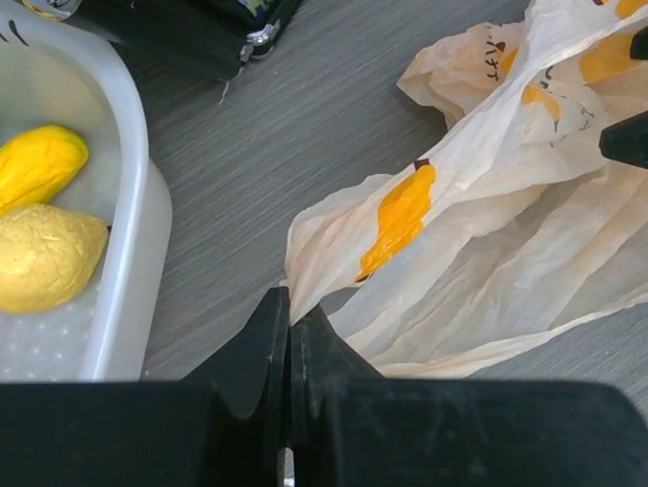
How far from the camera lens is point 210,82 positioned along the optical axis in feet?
1.325

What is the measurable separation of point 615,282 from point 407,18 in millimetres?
271

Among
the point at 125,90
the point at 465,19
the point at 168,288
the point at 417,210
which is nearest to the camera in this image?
the point at 417,210

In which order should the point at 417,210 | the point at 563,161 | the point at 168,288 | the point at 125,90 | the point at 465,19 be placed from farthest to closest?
1. the point at 465,19
2. the point at 168,288
3. the point at 125,90
4. the point at 563,161
5. the point at 417,210

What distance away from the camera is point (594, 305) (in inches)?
9.05

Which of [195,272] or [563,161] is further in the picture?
[195,272]

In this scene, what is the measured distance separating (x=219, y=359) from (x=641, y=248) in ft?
0.726

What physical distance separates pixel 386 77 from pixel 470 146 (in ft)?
0.886

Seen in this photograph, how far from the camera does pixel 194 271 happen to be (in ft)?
1.243

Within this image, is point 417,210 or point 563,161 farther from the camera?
point 563,161

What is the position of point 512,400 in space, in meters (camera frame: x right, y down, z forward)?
(0.012, 0.010, 0.035)

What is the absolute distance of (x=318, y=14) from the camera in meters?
0.413

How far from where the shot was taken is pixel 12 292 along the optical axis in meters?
0.309

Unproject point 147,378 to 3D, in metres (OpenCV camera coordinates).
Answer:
(-0.127, 0.097, 0.367)

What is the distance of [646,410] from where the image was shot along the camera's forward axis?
365mm

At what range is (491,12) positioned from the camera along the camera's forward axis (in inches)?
16.27

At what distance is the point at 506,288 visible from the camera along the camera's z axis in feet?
0.752

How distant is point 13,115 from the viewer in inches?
14.38

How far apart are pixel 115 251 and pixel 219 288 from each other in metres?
0.143

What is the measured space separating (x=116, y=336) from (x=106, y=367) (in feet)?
0.050

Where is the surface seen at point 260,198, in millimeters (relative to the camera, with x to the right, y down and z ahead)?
(-48, -34, 388)

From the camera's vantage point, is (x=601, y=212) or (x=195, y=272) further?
(x=195, y=272)

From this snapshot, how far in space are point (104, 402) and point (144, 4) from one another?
0.231 meters
